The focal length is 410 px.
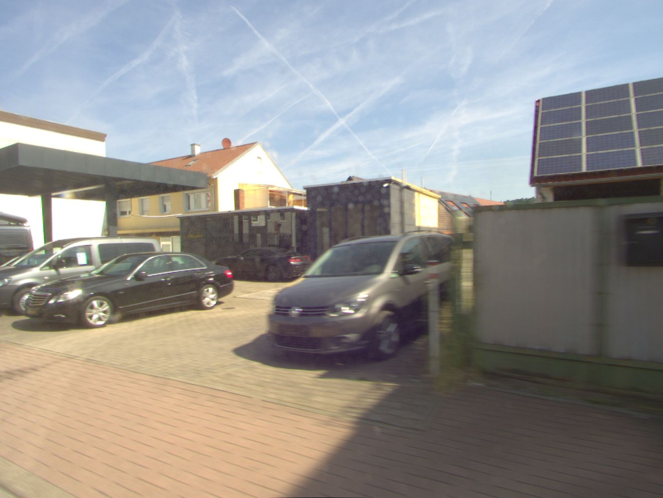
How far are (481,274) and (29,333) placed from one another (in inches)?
312

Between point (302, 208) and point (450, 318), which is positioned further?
point (302, 208)

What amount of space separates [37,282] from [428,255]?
337 inches

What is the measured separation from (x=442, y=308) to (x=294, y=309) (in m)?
1.96

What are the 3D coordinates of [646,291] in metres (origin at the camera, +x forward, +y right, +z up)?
(3.38, 2.55, -0.33)

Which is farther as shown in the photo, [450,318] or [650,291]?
[450,318]

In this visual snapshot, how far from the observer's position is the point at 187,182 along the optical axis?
17.7 metres

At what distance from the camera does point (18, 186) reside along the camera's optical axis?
17217 mm

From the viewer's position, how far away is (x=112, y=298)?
28.8ft

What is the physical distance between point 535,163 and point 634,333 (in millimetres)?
15272

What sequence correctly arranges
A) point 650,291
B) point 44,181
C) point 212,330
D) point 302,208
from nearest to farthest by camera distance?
point 650,291 → point 212,330 → point 44,181 → point 302,208

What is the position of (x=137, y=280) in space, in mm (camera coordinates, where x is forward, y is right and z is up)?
(9363, -4548, -710)

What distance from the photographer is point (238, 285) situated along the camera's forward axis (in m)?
15.6

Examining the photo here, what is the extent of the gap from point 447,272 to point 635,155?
15.3 metres

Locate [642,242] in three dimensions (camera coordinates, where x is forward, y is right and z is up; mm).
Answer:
(3379, 2511, 47)

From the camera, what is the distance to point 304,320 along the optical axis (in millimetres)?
5149

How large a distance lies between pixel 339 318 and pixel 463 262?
2.01 meters

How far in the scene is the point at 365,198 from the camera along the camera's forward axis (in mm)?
18738

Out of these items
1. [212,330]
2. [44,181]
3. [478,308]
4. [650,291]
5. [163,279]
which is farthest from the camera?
[44,181]

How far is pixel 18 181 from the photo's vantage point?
15993 mm

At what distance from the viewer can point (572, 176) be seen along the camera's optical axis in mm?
15983

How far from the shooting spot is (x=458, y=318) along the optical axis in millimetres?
4140

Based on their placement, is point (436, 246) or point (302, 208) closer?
point (436, 246)
